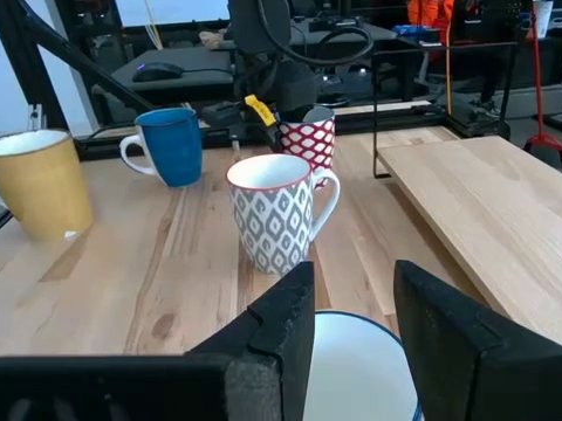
Q: Please report the distance between the fingertips and the grey-patterned mug at (258, 198).
(A) 24 cm (B) 49 cm
A: (A) 24 cm
Q: Which way should the end effector shift to line up with the red-patterned mug at (307, 138), left or right?
(A) left (B) right
A: (A) left
Q: Robot, how far forward along the gripper's axis is the red-patterned mug at (307, 138) from your fingertips?
(A) 40 cm (B) 19 cm
A: (A) 40 cm
Q: Still short of the white handle at (322, 173) after the jaws advance 10 cm straight ahead?
(A) No (B) Yes
A: (B) Yes
